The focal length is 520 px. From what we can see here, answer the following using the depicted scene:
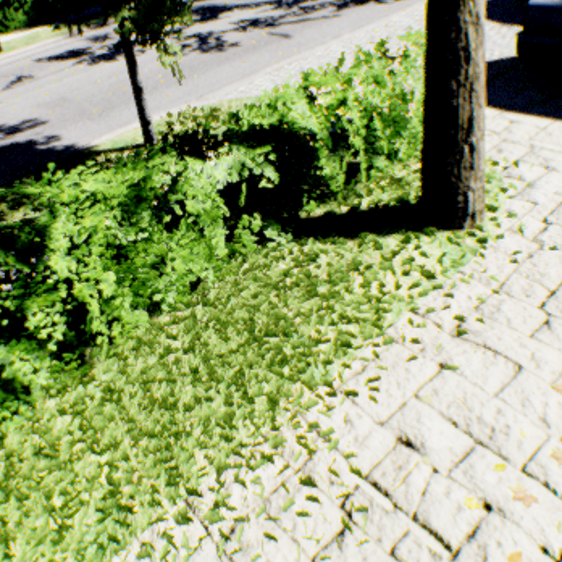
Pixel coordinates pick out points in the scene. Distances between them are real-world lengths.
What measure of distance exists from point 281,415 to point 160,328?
150 centimetres

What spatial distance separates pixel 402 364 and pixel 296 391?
89 cm

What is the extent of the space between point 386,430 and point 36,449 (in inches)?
104

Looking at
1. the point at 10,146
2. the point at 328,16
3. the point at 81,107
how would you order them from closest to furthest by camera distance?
the point at 10,146 < the point at 81,107 < the point at 328,16

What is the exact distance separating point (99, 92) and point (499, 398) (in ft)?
32.0

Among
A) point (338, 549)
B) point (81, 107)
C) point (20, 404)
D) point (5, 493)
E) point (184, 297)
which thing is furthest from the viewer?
point (81, 107)

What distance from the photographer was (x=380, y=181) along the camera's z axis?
21.6ft

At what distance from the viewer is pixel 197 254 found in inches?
194

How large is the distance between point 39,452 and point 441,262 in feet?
13.0

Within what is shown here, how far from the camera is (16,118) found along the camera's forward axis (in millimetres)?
9866

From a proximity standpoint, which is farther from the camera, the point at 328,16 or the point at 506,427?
the point at 328,16

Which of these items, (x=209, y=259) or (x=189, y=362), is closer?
(x=189, y=362)

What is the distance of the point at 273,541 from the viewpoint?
11.1ft

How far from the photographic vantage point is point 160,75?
10.9 metres

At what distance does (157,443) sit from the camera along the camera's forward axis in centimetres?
392

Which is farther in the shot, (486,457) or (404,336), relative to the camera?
(404,336)

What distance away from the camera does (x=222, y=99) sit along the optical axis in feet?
29.8

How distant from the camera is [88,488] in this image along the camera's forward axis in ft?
12.0

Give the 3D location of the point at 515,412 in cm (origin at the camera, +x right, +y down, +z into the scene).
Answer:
(159, 90, 403)

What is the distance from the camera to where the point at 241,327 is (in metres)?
4.79

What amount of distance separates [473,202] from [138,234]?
337 centimetres

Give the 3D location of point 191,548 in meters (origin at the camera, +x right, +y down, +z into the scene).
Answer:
(-0.59, 1.67, 3.34)

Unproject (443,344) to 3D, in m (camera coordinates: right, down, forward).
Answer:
(1.27, 0.49, 4.54)
